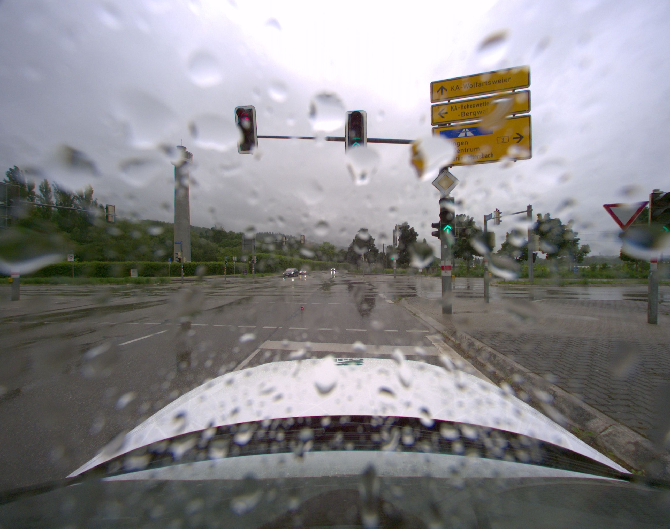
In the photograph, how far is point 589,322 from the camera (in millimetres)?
6334

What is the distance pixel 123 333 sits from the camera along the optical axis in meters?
5.92

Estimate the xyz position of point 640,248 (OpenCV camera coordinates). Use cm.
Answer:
(3967, -190, 3304)

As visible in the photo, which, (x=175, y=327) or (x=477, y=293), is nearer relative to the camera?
(x=175, y=327)

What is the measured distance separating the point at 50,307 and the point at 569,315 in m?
19.2

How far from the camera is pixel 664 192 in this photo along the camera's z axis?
616 centimetres

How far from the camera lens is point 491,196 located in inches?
290

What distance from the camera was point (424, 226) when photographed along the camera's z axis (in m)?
7.94

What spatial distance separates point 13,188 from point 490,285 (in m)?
28.6

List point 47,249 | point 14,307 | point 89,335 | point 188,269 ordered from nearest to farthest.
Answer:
1. point 89,335
2. point 14,307
3. point 188,269
4. point 47,249

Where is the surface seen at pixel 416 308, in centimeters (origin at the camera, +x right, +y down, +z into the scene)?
(263, 153, 863)

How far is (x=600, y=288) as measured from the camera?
14737 millimetres

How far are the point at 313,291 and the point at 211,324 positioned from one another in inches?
334

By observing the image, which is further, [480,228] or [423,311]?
[480,228]

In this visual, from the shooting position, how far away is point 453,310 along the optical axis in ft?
25.8

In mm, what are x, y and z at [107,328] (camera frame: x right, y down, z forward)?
(-5920, 1658, 6402)

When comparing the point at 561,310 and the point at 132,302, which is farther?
the point at 132,302

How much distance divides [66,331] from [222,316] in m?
3.59

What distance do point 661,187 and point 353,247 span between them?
156 feet

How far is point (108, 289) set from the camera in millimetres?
26344

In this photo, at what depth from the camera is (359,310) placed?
27.4 ft

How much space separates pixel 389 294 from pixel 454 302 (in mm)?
3688

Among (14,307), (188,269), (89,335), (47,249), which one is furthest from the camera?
(47,249)
